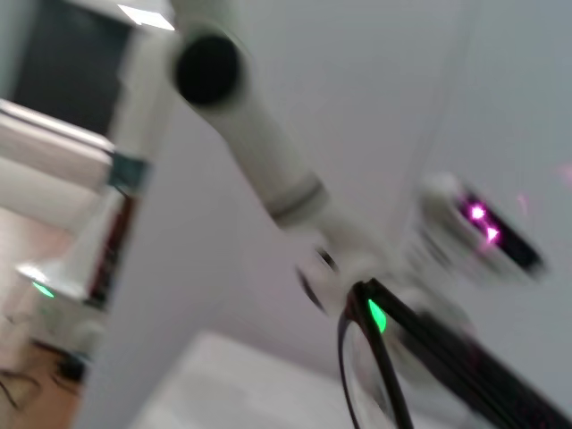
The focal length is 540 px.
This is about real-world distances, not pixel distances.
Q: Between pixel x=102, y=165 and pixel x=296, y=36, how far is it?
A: approx. 331.0cm
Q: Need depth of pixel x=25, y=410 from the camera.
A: approx. 146.8cm
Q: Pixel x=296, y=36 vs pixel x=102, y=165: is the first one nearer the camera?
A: yes
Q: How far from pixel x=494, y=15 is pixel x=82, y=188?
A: approx. 323.9cm
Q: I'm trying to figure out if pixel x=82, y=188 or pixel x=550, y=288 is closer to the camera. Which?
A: pixel x=550, y=288
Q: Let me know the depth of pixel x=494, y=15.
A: approx. 74.2cm
